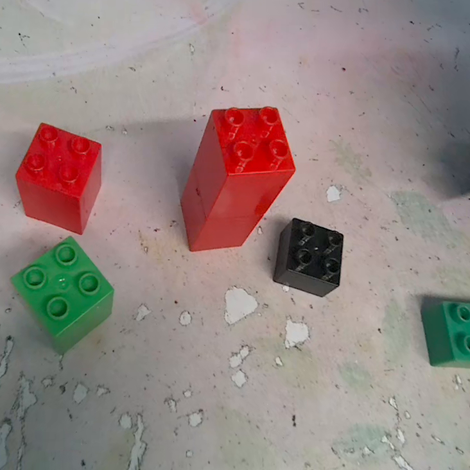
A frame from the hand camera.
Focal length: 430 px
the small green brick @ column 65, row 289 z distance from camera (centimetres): 18.7
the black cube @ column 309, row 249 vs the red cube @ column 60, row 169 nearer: red cube
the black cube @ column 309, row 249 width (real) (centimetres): 3.5
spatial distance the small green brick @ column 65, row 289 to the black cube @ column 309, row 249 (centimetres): 12.9
